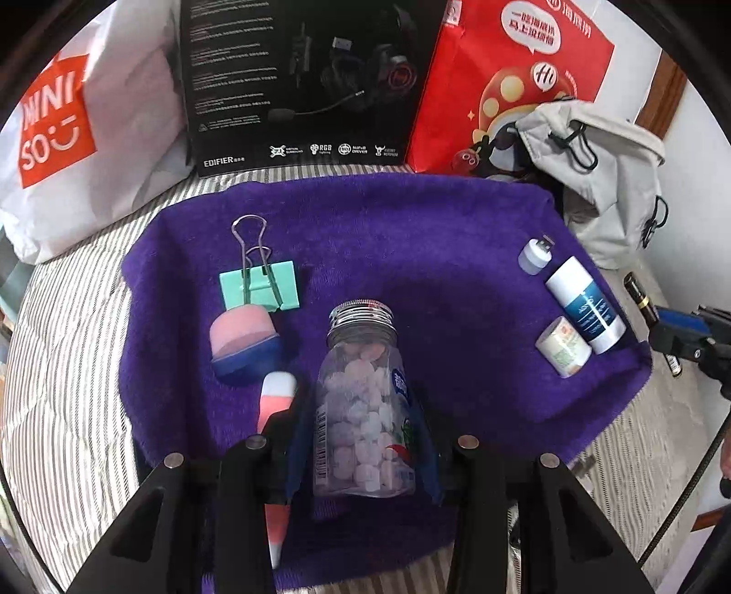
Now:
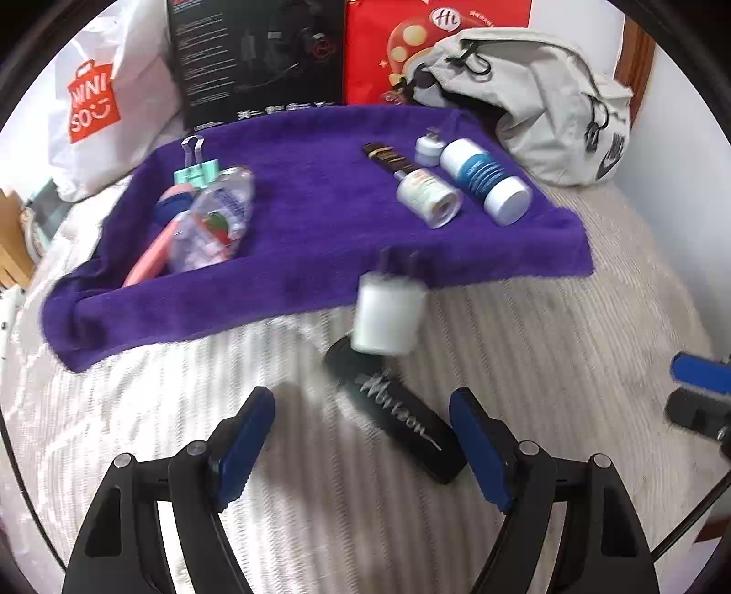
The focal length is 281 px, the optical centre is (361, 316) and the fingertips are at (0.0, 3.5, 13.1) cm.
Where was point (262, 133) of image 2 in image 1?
[335, 204]
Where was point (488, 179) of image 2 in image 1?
[600, 320]
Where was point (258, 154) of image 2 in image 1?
[332, 238]
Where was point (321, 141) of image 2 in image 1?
[412, 225]
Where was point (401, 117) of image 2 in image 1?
[493, 195]
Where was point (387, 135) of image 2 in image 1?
[477, 218]
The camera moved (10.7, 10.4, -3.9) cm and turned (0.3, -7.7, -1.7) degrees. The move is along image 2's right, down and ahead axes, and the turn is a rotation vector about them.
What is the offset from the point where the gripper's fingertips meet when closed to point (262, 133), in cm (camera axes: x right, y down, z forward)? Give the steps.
In image 1: (335, 204)
Lens distortion: too large to triangulate
Depth by eye ≈ 22.0 cm
Right of the camera ≈ -9.7 cm
Down from the camera ≈ -18.0 cm
Offset = (right, down, depth) − fingertips = (-9.7, -18.0, 22.0) − (0.0, 3.5, 13.1) = (-9.7, -21.5, 8.9) cm
Between the fingers? no
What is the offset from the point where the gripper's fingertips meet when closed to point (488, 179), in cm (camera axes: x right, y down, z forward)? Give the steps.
In image 1: (600, 320)
Lens distortion: too large to triangulate
Depth by eye ≈ 16.8 cm
Right of the camera ≈ 9.0 cm
Down from the camera ≈ -9.8 cm
Offset = (right, down, depth) − fingertips = (9.0, -9.8, 16.8) − (0.0, 3.5, 13.1) = (9.0, -13.3, 3.7) cm
Between the fingers? no
